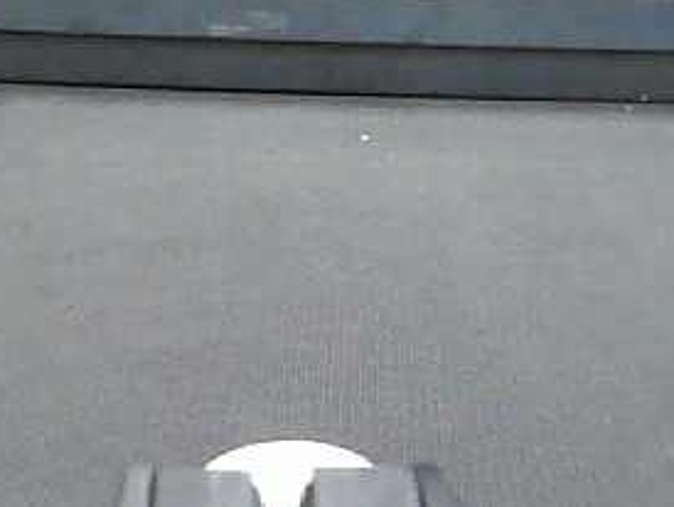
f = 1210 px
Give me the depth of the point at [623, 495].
16.6 inches

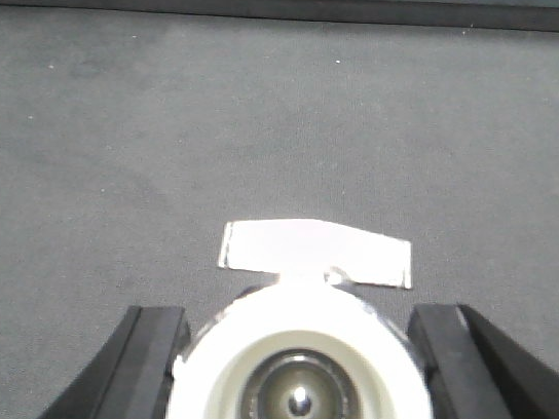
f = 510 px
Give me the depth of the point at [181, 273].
19.9 inches

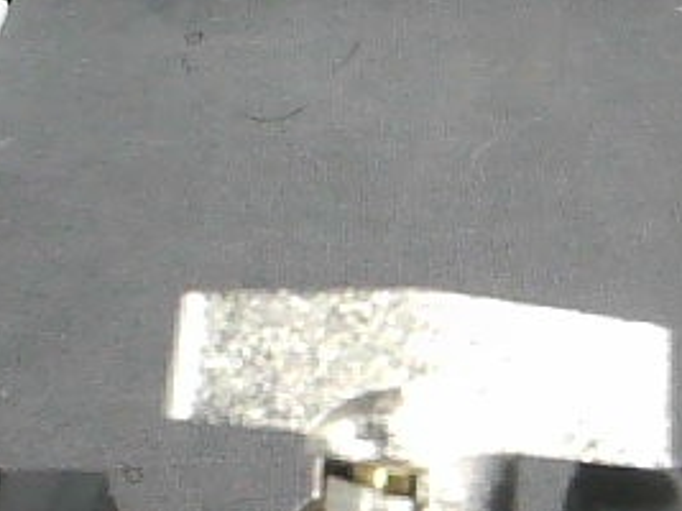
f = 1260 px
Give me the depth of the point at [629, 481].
4.1 inches

